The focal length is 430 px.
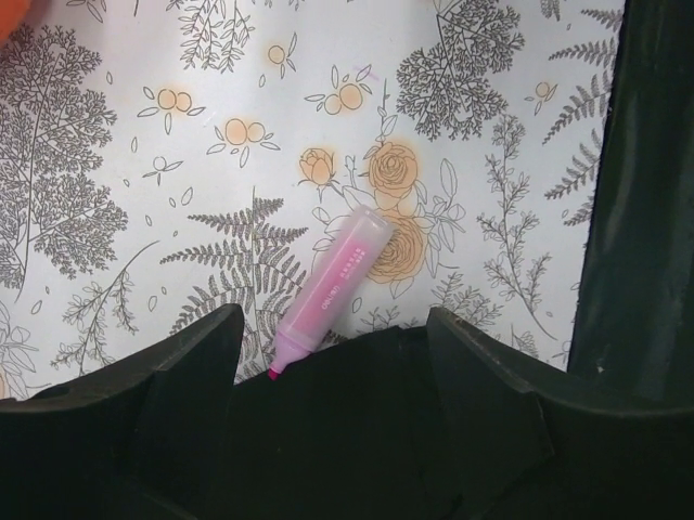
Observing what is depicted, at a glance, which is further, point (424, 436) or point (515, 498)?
point (424, 436)

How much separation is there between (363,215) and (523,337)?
0.389 feet

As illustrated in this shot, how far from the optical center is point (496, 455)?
8.6cm

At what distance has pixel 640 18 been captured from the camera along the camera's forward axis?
221mm

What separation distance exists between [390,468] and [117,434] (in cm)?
19.8

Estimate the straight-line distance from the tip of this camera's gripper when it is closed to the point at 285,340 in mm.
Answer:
77

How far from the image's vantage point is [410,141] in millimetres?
222

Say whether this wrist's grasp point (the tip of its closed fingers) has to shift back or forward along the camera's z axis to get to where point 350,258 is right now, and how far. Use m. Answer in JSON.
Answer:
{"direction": "forward", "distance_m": 0.066}

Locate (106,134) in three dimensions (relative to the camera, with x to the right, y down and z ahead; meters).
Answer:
(-0.115, -0.064, 0.209)

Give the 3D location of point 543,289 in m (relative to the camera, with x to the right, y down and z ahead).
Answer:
(0.117, 0.015, 0.241)

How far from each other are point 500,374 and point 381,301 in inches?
5.88

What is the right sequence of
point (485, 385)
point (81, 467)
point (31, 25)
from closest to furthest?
1. point (81, 467)
2. point (485, 385)
3. point (31, 25)

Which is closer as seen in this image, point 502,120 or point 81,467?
point 81,467

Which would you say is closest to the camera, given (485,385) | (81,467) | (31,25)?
(81,467)

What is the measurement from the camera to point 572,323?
246 mm

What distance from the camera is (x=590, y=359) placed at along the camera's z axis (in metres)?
0.251

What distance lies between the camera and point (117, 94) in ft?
0.677

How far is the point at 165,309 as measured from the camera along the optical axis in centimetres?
22.5

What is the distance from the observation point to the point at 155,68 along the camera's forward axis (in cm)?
20.6

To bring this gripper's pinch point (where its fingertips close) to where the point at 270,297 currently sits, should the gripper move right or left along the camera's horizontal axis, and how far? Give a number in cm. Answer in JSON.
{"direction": "left", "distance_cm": 3.5}

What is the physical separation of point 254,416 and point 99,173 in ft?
0.484

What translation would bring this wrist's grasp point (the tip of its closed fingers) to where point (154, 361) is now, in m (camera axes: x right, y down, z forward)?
(-0.038, 0.003, -0.058)

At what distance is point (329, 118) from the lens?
21.7cm

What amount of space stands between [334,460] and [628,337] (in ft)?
0.615

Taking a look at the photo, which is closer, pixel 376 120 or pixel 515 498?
pixel 515 498

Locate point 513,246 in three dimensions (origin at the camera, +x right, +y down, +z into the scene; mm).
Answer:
(97, -10, 236)

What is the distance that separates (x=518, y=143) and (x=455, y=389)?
0.530 feet
